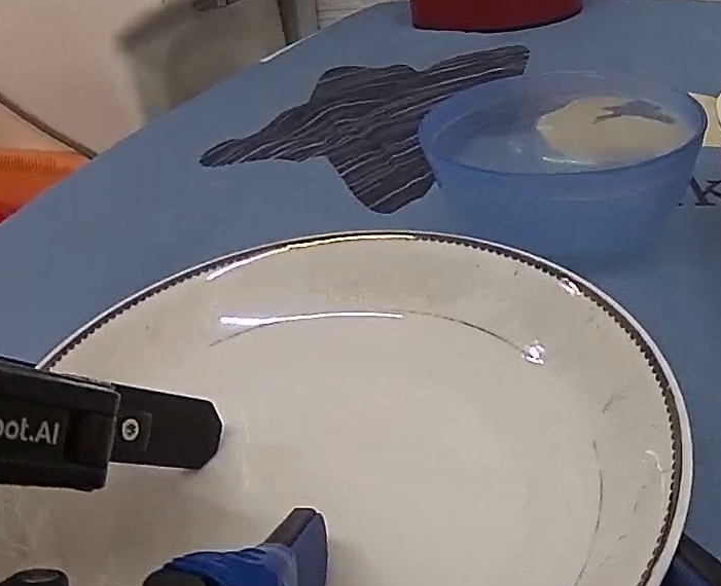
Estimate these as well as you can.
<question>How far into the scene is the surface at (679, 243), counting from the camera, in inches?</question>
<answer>10.2 inches.</answer>
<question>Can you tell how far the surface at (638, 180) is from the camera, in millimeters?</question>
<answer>224 millimeters.</answer>
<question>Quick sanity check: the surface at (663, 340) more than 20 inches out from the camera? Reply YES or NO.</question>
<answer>NO.</answer>
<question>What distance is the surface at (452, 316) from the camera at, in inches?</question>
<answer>7.7 inches.</answer>
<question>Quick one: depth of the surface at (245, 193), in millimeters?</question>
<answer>368 millimeters.</answer>
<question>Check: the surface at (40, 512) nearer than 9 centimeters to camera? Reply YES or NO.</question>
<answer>NO.</answer>
